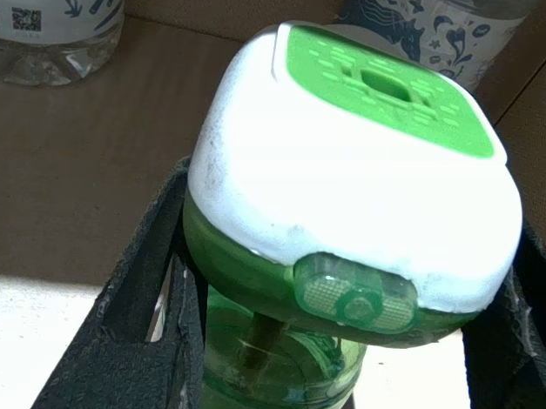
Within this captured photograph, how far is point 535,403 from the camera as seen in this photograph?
0.264ft

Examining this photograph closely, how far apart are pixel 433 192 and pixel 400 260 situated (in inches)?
0.46

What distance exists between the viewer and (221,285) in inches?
3.63

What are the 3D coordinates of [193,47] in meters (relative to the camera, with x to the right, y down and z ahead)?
(-0.039, -0.076, 0.271)

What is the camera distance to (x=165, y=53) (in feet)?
0.871

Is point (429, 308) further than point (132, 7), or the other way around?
point (132, 7)

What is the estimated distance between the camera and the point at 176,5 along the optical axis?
265mm

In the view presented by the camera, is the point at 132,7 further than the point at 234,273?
Yes

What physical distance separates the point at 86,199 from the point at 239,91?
128 millimetres

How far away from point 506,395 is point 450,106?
50mm

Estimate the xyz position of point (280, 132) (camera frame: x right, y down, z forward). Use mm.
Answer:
(1, -11, 85)

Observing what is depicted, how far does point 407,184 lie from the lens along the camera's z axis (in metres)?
0.084

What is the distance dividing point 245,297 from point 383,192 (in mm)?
27

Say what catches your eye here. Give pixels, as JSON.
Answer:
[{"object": "small clear green bottle", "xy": [264, 386]}]

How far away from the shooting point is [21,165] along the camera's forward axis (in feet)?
0.665

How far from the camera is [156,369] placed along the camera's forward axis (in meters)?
0.078

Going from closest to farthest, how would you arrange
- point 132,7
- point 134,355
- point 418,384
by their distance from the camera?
point 134,355
point 418,384
point 132,7

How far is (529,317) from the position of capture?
91 millimetres
